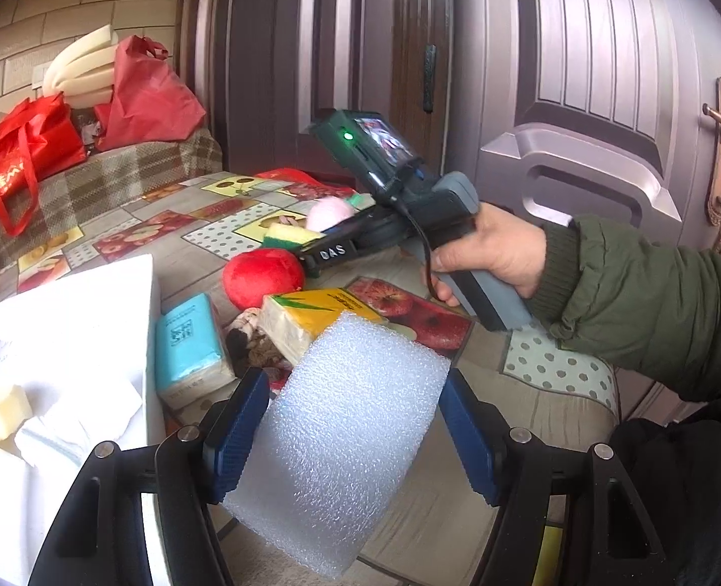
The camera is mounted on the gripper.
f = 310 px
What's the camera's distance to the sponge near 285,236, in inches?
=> roughly 10.8 in
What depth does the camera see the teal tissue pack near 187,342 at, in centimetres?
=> roughly 17.1 cm
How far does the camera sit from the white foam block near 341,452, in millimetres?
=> roughly 100 mm
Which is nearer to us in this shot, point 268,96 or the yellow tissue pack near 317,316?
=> the yellow tissue pack near 317,316
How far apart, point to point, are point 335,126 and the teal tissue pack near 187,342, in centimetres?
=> roughly 16.7 cm
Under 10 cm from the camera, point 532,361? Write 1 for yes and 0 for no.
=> 0
